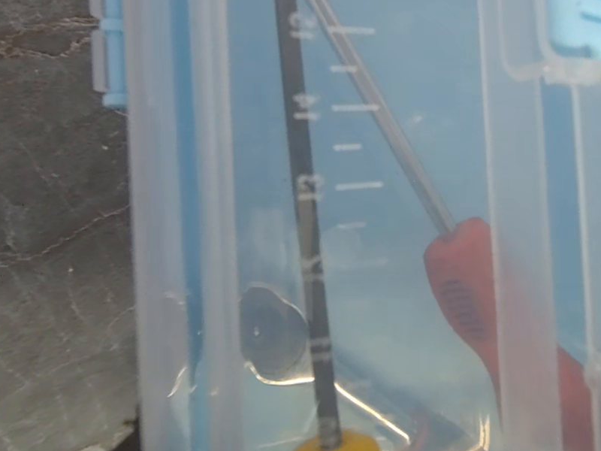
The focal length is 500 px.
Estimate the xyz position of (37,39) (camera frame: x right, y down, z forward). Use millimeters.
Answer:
(-85, -59, 180)

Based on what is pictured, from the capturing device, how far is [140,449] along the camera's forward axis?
0.10 meters

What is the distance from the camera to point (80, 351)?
188 millimetres

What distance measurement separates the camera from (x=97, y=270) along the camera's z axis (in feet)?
0.61

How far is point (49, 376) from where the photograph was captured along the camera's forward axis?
188mm

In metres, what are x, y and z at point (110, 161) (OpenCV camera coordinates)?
(-0.063, -0.022, 0.185)

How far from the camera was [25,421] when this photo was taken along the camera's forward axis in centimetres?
18.8

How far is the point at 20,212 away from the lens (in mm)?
183

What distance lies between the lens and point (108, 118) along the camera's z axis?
0.18 m

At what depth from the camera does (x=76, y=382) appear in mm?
189

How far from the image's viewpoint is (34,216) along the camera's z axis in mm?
184

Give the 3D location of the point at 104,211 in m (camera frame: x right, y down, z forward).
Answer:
(-0.064, -0.006, 0.186)
